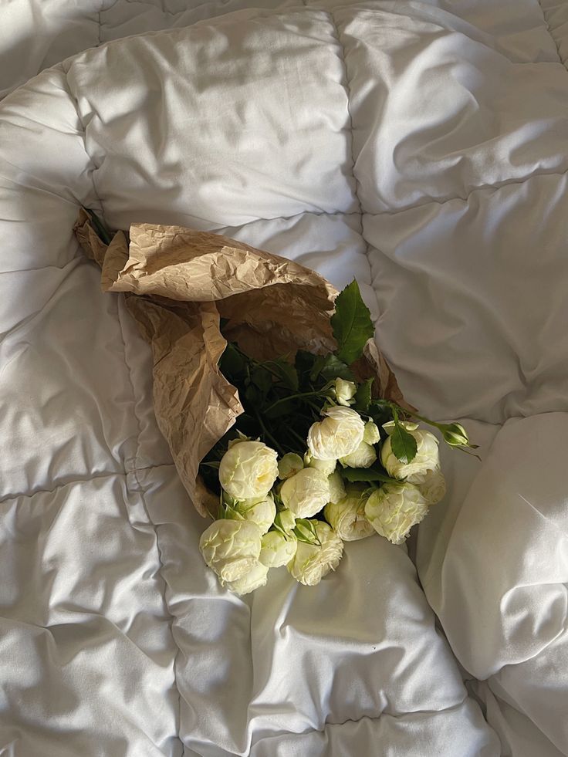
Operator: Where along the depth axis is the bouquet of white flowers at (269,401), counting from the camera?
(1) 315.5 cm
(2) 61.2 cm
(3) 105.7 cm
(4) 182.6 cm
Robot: (3) 105.7 cm
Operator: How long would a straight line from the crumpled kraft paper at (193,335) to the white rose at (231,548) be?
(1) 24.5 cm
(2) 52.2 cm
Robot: (1) 24.5 cm
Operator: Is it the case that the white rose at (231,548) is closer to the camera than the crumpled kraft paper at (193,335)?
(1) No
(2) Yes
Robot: (2) Yes
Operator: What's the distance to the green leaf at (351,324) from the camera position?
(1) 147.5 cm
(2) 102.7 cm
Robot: (2) 102.7 cm
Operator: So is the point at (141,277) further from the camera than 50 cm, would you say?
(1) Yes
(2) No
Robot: (1) Yes
